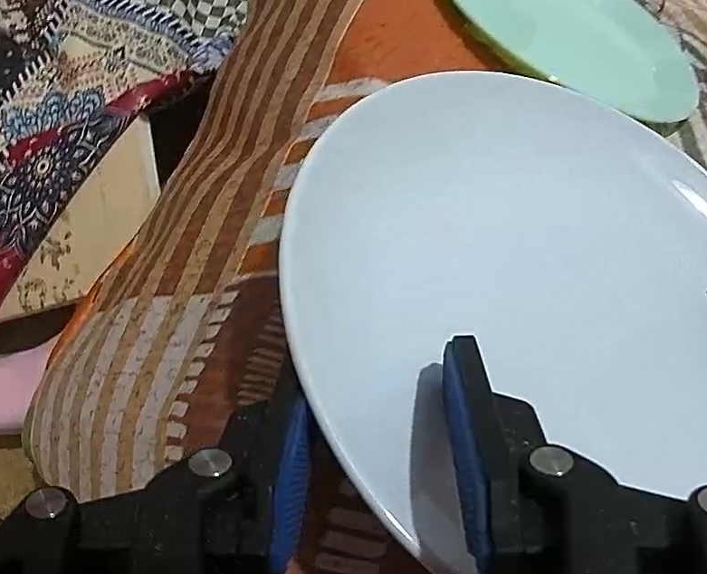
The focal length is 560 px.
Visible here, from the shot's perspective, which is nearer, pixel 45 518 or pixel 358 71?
pixel 45 518

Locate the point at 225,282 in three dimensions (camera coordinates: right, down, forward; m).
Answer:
(-0.043, -0.001, 0.185)

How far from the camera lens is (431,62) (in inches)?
9.47

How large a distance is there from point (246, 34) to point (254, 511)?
1.116ft

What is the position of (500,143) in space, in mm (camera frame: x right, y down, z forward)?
(47, -45, 169)

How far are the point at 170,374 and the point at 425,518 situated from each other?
0.354 feet

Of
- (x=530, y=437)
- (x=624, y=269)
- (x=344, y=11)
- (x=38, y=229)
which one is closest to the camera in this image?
(x=530, y=437)

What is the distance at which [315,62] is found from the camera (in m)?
0.245

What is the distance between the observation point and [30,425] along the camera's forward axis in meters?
0.239

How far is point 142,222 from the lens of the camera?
1.021ft

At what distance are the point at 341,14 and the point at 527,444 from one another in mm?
244

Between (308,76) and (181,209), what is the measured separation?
0.085 m

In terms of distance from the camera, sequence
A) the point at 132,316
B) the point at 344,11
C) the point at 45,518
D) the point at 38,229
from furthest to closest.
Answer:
1. the point at 38,229
2. the point at 344,11
3. the point at 132,316
4. the point at 45,518

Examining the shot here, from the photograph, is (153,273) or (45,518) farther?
(153,273)

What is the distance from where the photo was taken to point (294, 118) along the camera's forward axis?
228 mm

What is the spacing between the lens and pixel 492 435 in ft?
0.286

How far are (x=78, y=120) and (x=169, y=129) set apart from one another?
0.095m

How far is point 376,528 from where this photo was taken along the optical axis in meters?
0.132

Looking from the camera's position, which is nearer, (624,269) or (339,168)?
(339,168)

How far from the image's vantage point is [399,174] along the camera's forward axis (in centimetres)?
14.9

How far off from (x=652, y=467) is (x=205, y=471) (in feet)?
0.377

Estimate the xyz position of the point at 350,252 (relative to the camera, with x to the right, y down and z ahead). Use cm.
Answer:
(-0.1, -0.8, 13.1)

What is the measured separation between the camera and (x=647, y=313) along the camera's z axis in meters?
0.158
